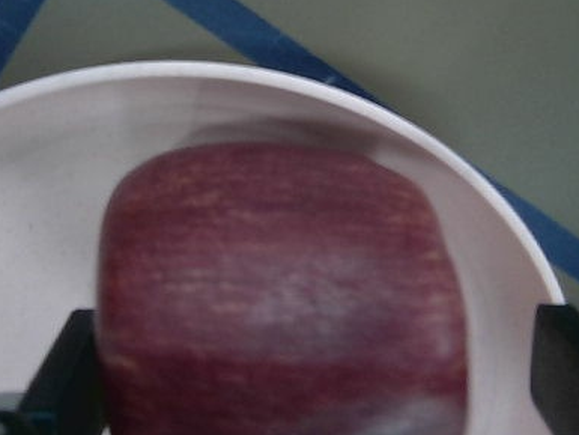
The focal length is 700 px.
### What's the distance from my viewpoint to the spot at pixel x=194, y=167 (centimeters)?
About 13.2cm.

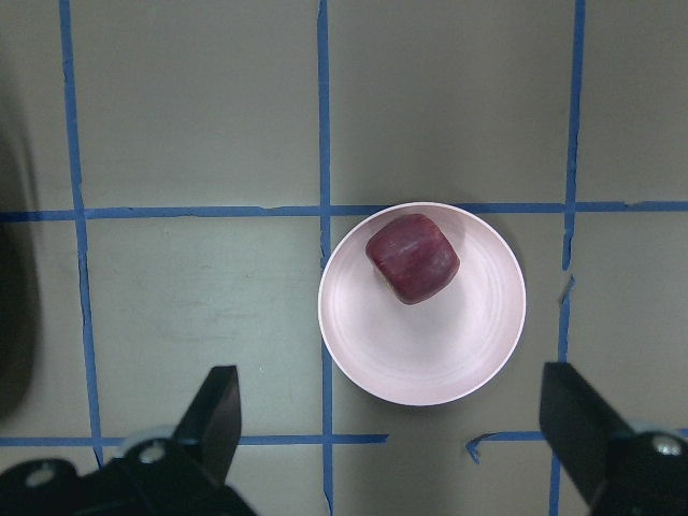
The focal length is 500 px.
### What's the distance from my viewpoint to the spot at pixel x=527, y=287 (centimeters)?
About 50.0cm.

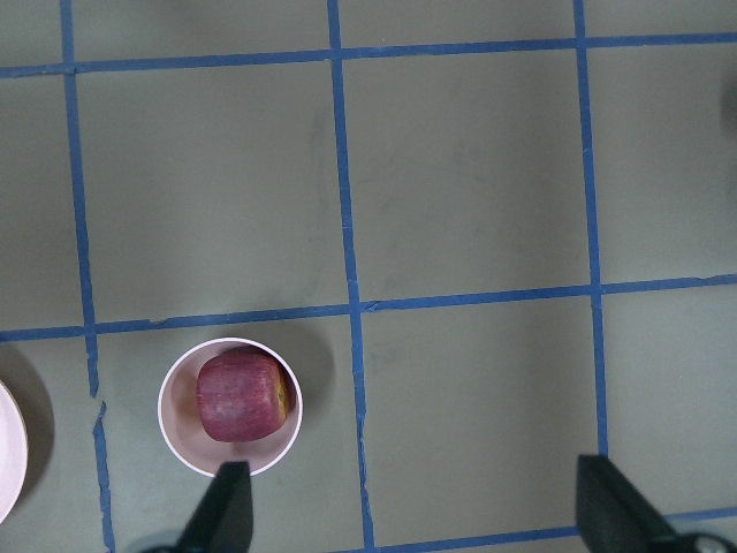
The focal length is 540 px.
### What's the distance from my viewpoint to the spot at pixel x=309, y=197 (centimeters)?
About 49.7cm.

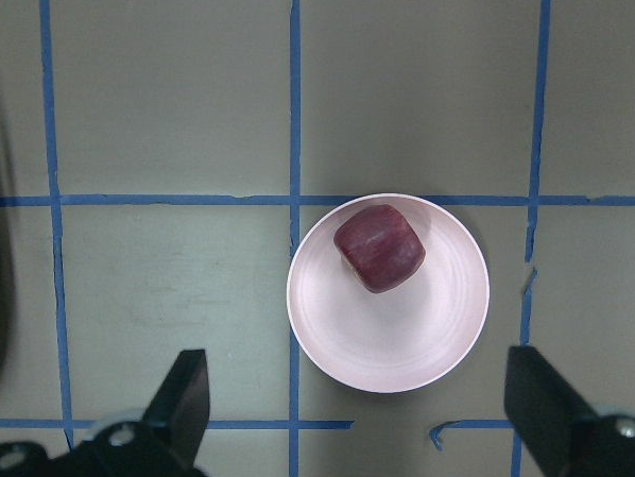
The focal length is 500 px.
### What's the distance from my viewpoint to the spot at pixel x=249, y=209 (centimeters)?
About 49.6cm.

